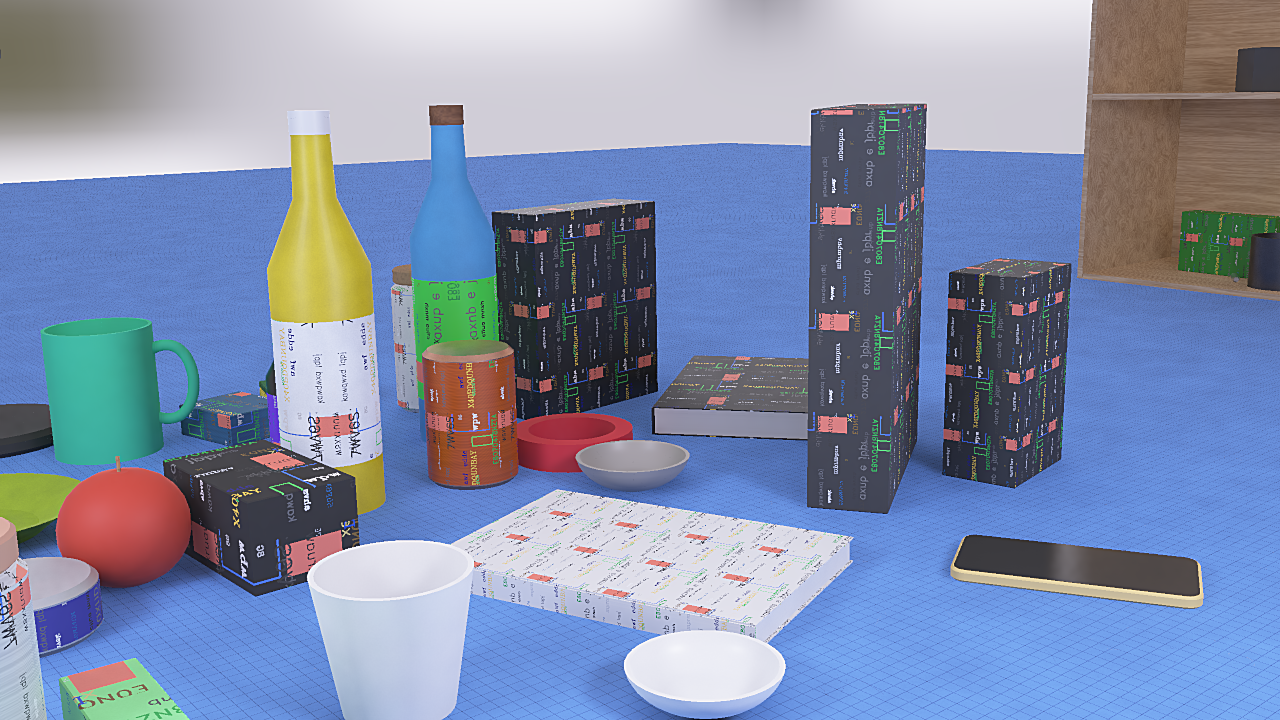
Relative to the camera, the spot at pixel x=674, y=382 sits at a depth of 126.5 centimetres.
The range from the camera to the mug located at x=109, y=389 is 110.2 centimetres.
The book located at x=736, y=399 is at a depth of 119.2 centimetres.
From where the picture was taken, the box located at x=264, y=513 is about 80.7 centimetres away.
